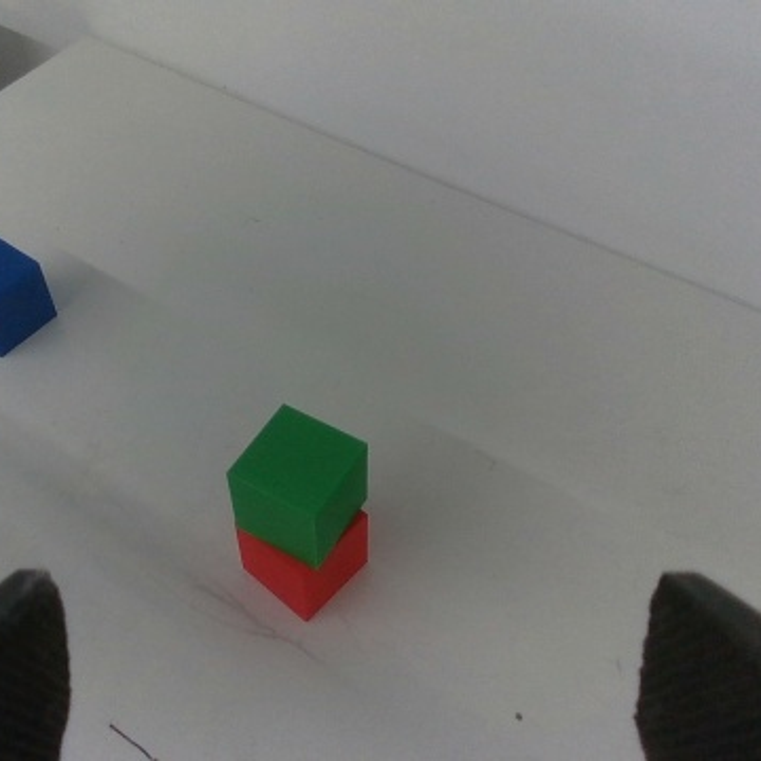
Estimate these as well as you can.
(1) Estimate the green cube at (299, 472)'s real width, not how big it looks in the image. Measure in centimeters. Just the number.
Solution: 6
(2) How far does the red cube at (303, 584) lie from the point of view of this shot? Measure in centimeters. Just the number.
Solution: 49
